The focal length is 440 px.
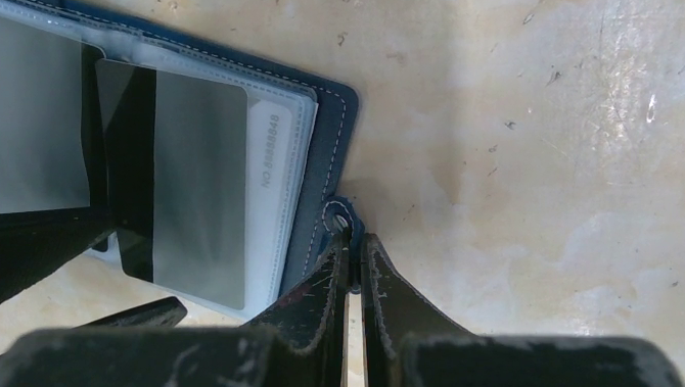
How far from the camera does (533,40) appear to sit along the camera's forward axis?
114mm

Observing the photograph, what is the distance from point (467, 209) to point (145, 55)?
11.3cm

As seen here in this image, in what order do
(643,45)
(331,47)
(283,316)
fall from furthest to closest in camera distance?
(331,47) > (643,45) > (283,316)

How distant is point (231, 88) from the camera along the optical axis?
13.7 cm

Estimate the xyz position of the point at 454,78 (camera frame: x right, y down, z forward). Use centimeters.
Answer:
(3.2, -3.3, 12.4)

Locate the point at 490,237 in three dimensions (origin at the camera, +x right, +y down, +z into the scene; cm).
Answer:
(4.8, 1.4, 14.1)

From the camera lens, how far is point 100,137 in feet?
0.517

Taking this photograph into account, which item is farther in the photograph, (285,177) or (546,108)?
(285,177)

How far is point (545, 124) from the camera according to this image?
0.399 ft

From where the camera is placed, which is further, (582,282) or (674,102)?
(582,282)

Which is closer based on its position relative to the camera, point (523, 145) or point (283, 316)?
point (283, 316)

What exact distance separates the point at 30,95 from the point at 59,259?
0.059m

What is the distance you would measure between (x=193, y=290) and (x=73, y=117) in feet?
0.250

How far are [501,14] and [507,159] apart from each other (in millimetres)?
41

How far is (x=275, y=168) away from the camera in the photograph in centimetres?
14.4

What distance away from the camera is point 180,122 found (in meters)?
0.146

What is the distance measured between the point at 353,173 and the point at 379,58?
1.49 inches

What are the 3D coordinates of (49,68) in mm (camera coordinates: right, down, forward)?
(-98, -42, 153)

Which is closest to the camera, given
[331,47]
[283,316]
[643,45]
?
[283,316]

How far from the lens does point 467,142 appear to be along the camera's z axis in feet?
0.427

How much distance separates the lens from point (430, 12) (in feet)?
0.389

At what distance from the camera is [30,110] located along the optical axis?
0.161m

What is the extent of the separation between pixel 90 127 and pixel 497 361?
0.163 meters
